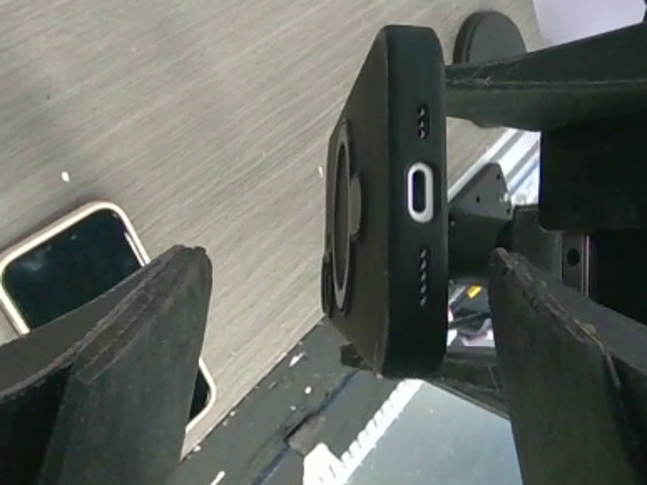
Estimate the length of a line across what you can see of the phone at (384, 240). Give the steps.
Physical size ≈ 6.8 cm
Opposite edges: (384, 29), (384, 373)
Size in the image = 373 - 29 = 344 px
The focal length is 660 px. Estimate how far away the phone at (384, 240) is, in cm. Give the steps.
Depth = focal length · physical size / size in the image = 660 · 6.8 / 344 = 13.0 cm
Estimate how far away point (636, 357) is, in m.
0.081
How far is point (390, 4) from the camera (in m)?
0.533
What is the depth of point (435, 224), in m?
0.127
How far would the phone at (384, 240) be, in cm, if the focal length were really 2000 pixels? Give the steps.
Depth = focal length · physical size / size in the image = 2000 · 6.8 / 344 = 39.5 cm
